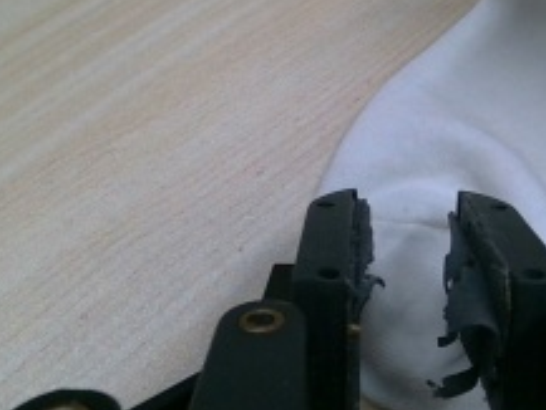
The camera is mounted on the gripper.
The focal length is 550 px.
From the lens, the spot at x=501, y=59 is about 13.9 cm away.
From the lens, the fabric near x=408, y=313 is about 9.6 cm away.
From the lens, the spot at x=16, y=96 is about 14.1 cm away.
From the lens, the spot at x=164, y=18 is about 15.3 cm away.
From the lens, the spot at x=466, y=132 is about 11.7 cm away.
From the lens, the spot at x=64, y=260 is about 11.9 cm away.
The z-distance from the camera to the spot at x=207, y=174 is 12.8 cm.
